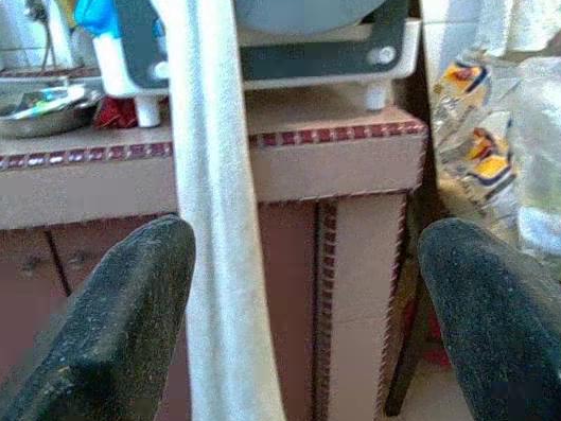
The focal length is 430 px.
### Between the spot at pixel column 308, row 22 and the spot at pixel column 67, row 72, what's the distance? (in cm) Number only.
65.0

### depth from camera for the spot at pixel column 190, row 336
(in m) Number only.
0.509

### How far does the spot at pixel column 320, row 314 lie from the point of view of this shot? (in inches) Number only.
25.1

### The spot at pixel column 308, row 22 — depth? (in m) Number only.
0.373

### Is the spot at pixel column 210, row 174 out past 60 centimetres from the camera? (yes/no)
No

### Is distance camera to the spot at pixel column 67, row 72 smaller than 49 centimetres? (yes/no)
No

